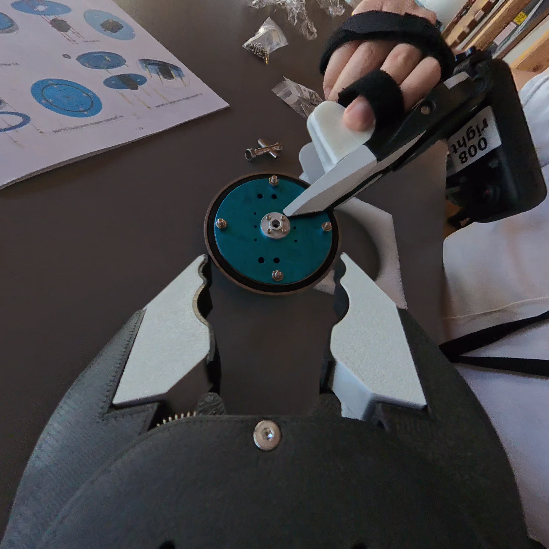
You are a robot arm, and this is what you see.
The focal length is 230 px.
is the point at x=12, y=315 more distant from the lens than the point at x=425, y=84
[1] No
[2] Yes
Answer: 1
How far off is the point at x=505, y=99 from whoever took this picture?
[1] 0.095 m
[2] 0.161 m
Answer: 2
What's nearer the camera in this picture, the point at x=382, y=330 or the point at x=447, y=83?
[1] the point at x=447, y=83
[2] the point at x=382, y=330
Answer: 2
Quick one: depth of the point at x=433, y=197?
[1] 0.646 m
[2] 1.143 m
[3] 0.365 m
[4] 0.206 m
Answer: 3
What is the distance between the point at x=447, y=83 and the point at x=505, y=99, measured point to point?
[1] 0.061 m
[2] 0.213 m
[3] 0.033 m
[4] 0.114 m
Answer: 1
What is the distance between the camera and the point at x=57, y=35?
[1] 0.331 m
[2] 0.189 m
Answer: 2
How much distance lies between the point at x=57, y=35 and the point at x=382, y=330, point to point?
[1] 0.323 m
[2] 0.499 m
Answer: 1
